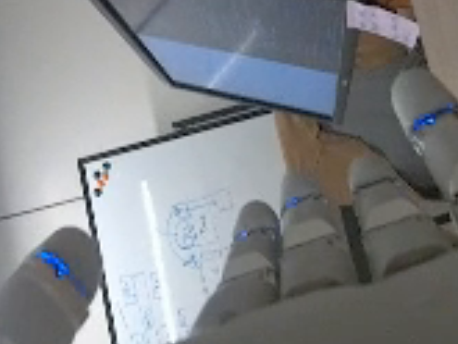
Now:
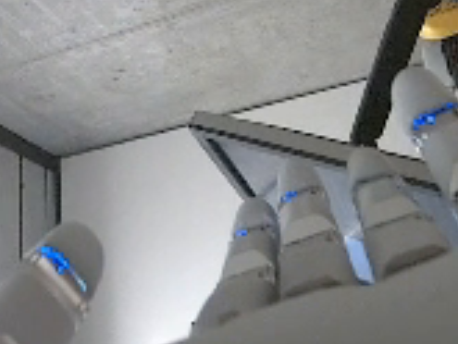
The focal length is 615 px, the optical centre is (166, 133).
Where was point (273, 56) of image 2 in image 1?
out of view
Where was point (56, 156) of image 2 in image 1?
out of view
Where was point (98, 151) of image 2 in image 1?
out of view
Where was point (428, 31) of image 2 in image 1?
out of view
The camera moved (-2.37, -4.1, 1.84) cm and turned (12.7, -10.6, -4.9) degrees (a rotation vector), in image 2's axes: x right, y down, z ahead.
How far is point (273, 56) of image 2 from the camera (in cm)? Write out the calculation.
In image 1: out of view, so can't triangulate
Depth by eye: about 219.7 cm
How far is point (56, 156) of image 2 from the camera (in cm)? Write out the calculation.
In image 1: out of view, so can't triangulate
Depth by eye: about 284.0 cm
